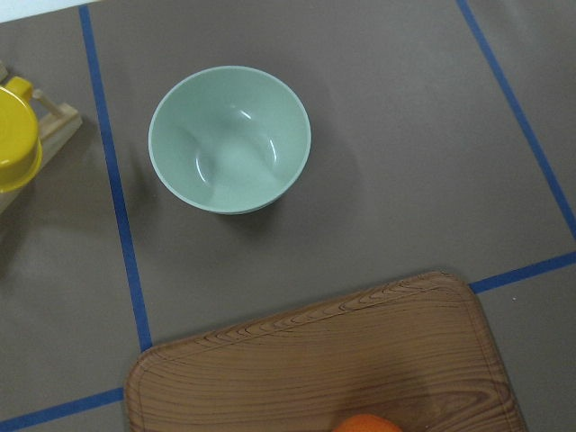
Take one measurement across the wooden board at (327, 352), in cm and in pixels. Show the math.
Real span ≈ 29.2 cm
Edge pixels: (146, 352), (496, 352)
Span in pixels = 496 − 146 = 350 px
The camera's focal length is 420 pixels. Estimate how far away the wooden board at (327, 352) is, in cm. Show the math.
Distance from the camera = focal length × real span ÷ span in pixels = 420 × 29.2 ÷ 350 = 35.0 cm
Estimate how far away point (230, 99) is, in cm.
39.0
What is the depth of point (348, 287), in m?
0.373
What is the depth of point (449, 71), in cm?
43.3
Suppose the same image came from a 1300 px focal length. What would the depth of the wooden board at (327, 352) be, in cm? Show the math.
Distance from the camera = focal length × real span ÷ span in pixels = 1300 × 29.2 ÷ 350 = 108.5 cm
